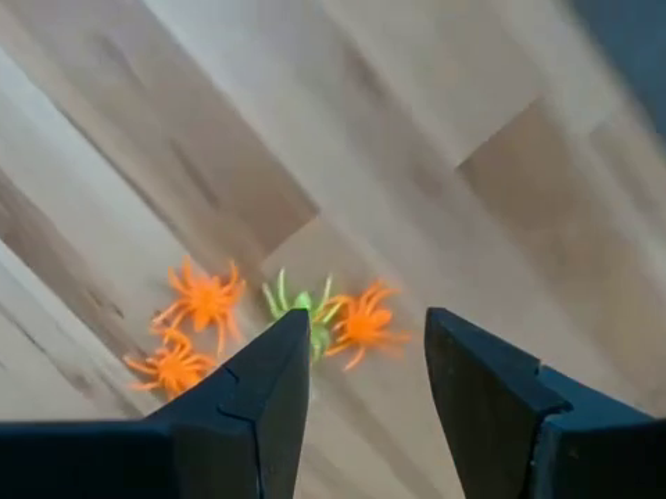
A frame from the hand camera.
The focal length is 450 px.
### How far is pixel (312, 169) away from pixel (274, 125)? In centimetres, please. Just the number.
2.0

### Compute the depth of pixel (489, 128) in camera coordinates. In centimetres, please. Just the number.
15.6

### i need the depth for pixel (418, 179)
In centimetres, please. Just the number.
15.6

